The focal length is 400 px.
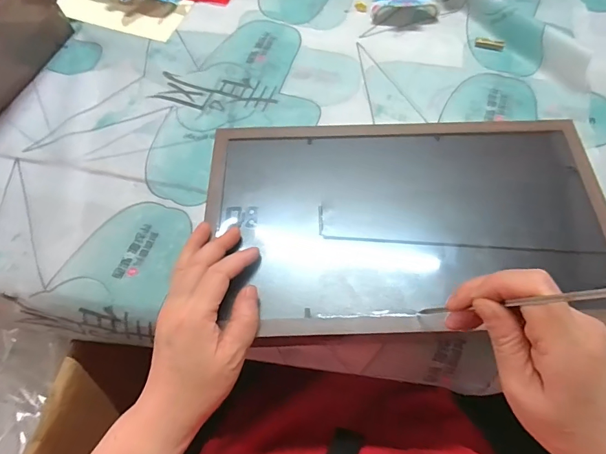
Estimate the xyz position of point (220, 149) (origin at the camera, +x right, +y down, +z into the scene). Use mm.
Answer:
(-78, -75, 384)

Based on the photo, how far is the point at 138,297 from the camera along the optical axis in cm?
37.5

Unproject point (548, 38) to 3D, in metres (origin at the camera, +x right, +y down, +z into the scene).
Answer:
(0.289, -0.222, 0.449)

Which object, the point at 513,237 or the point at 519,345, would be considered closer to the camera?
the point at 519,345

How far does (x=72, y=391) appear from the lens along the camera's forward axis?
0.435m

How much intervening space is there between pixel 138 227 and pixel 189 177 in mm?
69

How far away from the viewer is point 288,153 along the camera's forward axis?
0.381m

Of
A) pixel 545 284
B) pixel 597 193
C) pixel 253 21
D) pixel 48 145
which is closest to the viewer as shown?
pixel 545 284

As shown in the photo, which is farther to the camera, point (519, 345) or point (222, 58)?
point (222, 58)

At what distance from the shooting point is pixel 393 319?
0.300 metres

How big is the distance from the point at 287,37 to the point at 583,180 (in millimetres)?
381

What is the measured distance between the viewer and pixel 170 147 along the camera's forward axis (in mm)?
446

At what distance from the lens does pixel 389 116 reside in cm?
44.8

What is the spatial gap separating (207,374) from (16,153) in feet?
1.161

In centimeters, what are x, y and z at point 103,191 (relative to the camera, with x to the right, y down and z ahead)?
(-20.8, -3.8, 42.9)

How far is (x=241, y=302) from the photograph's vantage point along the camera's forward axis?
0.987 ft

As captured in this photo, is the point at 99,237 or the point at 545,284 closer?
the point at 545,284

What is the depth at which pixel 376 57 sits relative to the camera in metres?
0.490

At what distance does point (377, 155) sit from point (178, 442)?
0.281 meters

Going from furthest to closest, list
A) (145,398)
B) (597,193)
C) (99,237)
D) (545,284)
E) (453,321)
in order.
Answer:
(99,237) → (597,193) → (145,398) → (453,321) → (545,284)

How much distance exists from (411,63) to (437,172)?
0.629ft

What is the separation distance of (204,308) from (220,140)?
0.563ft

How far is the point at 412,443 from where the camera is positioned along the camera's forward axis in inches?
17.52
